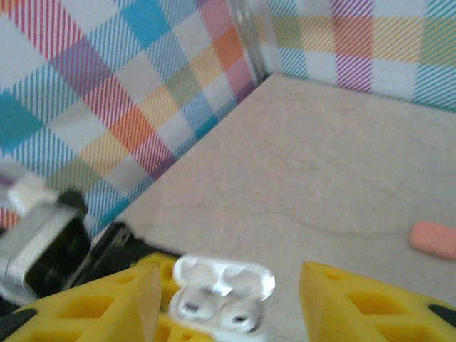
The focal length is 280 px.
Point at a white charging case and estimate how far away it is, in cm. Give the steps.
Pixel: (249, 281)
Edge pixels: (174, 294), (263, 305)
Span in the image = √((263 − 174)² + (305 − 294)²) = 90 px
True span ≈ 5.3 cm
Depth = focal length × true span / span in the image = 280 × 5.3 / 90 = 16.5 cm
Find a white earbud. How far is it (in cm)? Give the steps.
Pixel: (197, 306)
Edge pixels: (177, 305), (216, 305)
Span in the image = 216 − 177 = 39 px
True span ≈ 2.3 cm
Depth = focal length × true span / span in the image = 280 × 2.3 / 39 = 16.5 cm
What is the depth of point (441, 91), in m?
0.533
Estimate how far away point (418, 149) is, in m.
0.503
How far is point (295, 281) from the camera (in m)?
0.438
